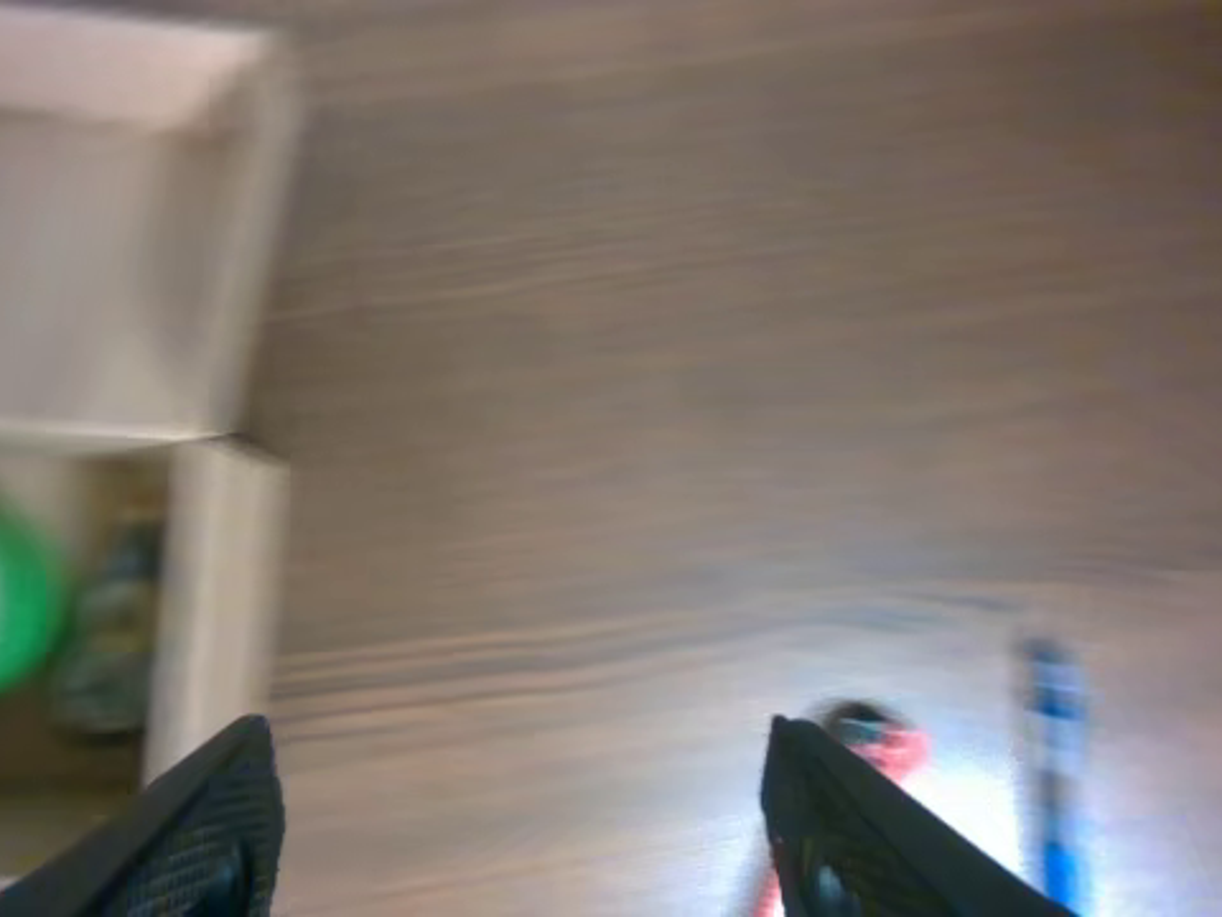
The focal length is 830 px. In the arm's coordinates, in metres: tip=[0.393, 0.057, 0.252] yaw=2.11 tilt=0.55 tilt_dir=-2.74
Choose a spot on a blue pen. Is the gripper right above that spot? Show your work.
Blue pen: pixel (1057, 678)
Where the gripper would land: (476, 609)
Error right in the image ≈ 0.261 m
Error up in the image ≈ -0.030 m
Image right, in the arm's axes = (cos(yaw), sin(yaw)) = (cos(2.11), sin(2.11)) = (-0.513, 0.858)
Image up, in the arm's axes = (-sin(yaw), cos(yaw)) = (-0.858, -0.513)
Move = error right × image right + error up × image up = 0.261 × (-0.513, 0.858) + (-0.030) × (-0.858, -0.513) = (-0.108, 0.239) m
Goal = tip + move = (0.393, 0.057) + (-0.108, 0.239) = (0.285, 0.296) m
Length of the move = √((-0.108)² + 0.239²) = 0.262 m
Lined up (within 0.02 m)? 0.262 ≥ 0.02, so no
